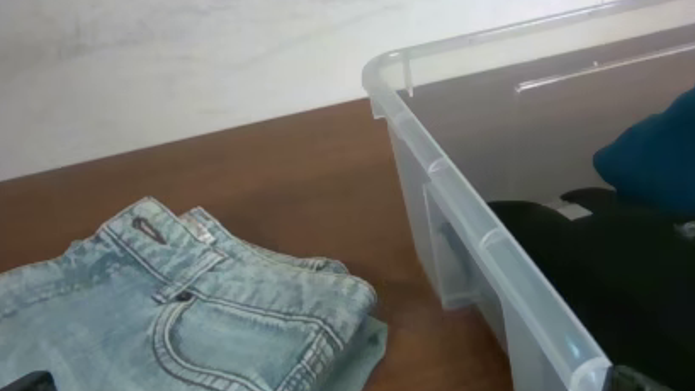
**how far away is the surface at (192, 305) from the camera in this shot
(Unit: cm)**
32.4 centimeters

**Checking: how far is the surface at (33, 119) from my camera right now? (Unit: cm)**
58.7 centimeters

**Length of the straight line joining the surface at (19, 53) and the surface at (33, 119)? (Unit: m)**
0.072 meters

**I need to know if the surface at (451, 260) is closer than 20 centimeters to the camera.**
no

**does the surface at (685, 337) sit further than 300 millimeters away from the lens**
no

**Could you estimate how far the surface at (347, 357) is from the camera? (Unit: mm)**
293 millimeters

